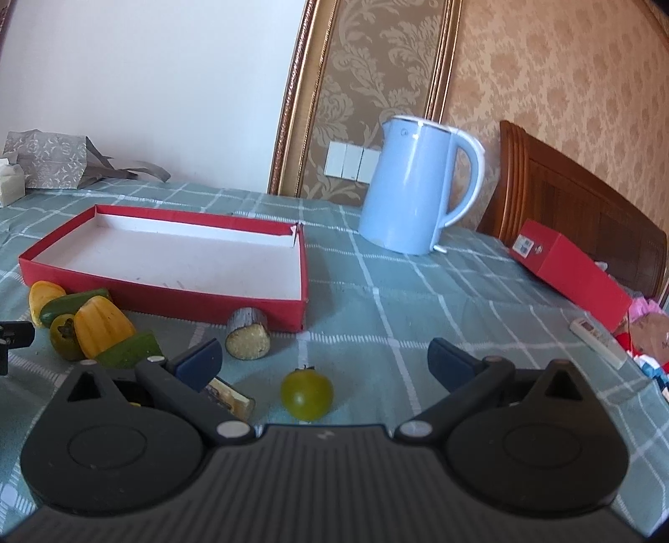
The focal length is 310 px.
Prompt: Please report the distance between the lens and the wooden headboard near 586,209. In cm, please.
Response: Around 86.9cm.

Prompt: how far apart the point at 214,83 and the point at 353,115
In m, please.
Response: Around 0.398m.

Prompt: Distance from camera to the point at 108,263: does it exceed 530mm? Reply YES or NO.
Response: NO.

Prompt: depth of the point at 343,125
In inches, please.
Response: Around 28.9in.

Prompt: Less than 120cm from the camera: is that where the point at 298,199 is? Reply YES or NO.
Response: YES.

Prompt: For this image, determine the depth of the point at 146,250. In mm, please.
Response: Around 350mm.

